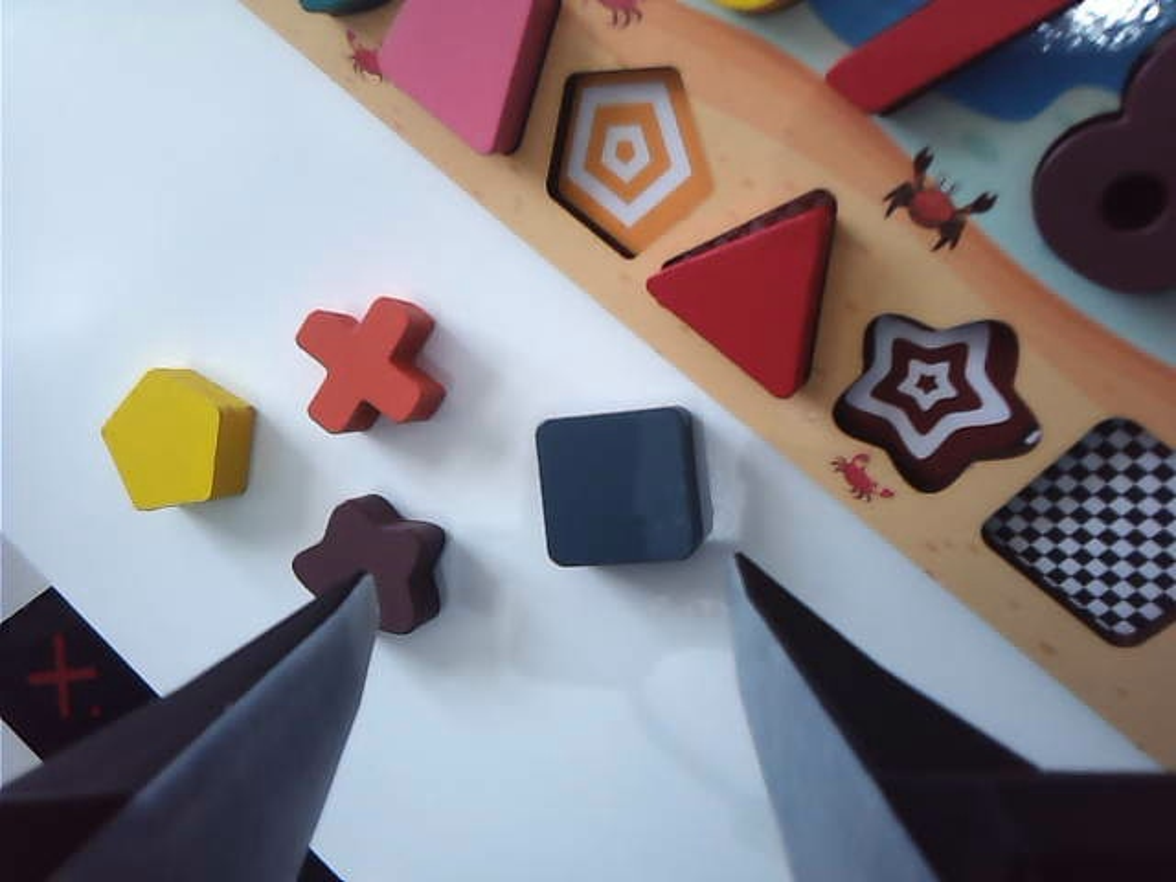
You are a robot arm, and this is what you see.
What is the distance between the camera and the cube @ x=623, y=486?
17.1 centimeters.
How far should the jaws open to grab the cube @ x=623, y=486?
3.5 centimeters.
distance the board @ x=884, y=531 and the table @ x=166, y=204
18.3 centimeters.
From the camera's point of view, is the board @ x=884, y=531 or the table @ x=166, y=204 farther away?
The table.
